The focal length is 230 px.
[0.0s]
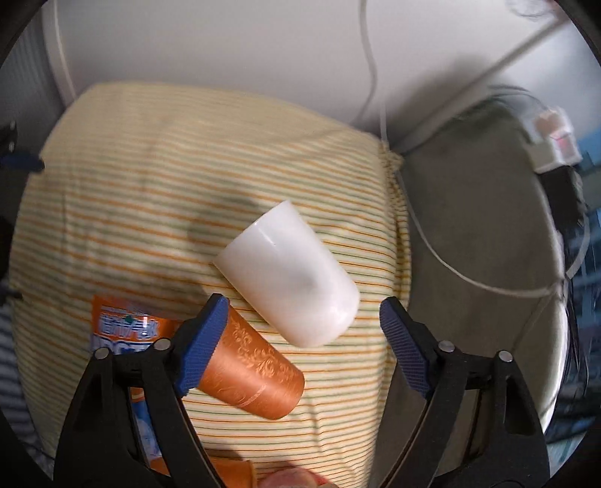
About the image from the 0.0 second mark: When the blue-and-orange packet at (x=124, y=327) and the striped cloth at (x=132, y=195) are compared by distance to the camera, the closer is the blue-and-orange packet.
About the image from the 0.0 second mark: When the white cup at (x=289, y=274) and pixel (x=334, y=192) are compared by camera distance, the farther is pixel (x=334, y=192).
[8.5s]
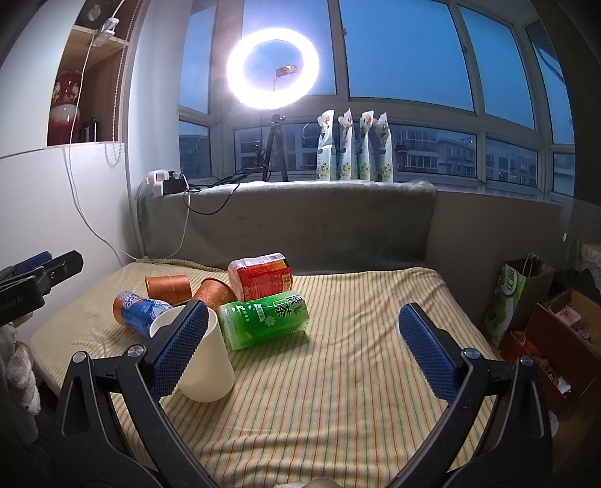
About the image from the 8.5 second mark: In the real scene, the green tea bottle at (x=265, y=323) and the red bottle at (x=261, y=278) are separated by 10.0 cm, point to point.
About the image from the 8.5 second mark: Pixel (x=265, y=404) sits 19.6 cm from the camera.
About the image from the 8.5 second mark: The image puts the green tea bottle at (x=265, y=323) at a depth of 28.1 cm.
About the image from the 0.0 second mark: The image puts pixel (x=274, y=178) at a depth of 21.9 cm.
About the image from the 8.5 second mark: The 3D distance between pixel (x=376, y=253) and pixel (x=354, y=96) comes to 103.1 cm.
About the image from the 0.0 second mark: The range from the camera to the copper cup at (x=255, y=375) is 12.1 cm.
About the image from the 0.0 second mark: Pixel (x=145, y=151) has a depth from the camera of 17.2 cm.
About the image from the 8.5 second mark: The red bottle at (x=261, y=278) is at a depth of 36.9 cm.
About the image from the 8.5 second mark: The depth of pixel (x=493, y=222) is 46.0 cm.
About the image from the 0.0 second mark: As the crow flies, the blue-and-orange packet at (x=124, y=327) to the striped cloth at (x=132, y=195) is 11.8 cm.
